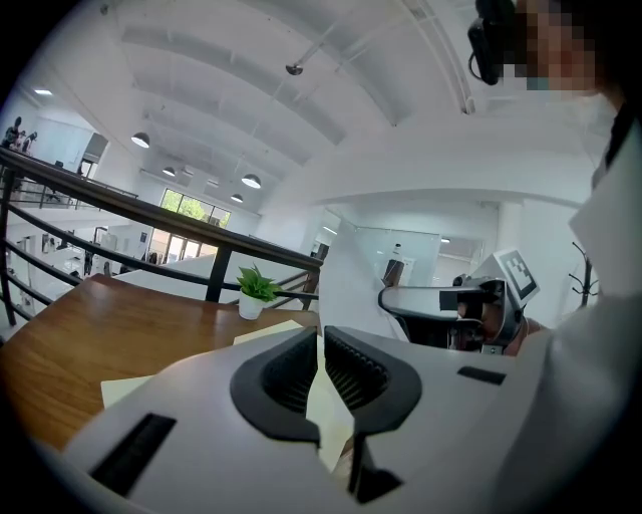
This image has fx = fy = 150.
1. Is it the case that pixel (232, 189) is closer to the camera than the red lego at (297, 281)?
can't see any red lego
2. white sheet visible?
yep
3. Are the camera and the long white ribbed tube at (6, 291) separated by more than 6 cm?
long white ribbed tube not found
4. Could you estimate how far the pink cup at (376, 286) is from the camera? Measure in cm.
not in view
